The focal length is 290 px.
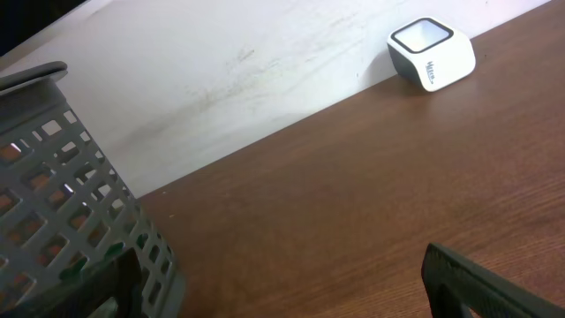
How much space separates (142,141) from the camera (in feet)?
2.08

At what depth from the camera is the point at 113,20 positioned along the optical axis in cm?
51.7

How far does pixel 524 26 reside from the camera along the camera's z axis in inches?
19.85

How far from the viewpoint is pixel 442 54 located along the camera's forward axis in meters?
0.44

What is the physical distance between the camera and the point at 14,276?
202 mm

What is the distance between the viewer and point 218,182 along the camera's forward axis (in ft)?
1.85

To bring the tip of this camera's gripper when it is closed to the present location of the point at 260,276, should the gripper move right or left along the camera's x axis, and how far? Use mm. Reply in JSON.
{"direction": "left", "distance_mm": 25}

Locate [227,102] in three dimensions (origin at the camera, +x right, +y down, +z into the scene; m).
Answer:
(-0.118, -0.121, 0.604)

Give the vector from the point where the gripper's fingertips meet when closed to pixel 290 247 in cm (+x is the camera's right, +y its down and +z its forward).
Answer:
(0.9, 7.0, 24.1)

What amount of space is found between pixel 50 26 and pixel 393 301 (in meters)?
0.68

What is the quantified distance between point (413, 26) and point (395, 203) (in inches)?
13.85

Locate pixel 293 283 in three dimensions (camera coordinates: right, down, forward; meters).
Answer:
(0.010, 0.128, 0.294)

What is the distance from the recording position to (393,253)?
27.0 centimetres

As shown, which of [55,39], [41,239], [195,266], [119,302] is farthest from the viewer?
[55,39]

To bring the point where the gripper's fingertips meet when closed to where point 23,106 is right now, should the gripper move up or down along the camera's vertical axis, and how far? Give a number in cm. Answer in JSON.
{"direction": "up", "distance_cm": 8.1}

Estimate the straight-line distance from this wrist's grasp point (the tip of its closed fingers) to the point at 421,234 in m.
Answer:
0.22

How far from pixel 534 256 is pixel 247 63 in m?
0.51

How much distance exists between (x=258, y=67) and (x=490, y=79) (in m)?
0.40

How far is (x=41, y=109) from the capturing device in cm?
26.5

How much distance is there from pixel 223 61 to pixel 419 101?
1.204 feet

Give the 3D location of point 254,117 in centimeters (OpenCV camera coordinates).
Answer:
(-6.3, -9.3, 62.4)

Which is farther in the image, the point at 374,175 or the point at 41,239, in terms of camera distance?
the point at 374,175

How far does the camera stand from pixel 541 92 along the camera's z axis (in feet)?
1.15

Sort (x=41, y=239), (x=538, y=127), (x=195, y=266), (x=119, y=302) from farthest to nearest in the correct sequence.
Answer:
(x=195, y=266) > (x=538, y=127) > (x=41, y=239) > (x=119, y=302)

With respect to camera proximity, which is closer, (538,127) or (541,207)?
(541,207)

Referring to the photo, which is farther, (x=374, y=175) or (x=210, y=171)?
(x=210, y=171)

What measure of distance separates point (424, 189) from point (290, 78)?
36.8 centimetres
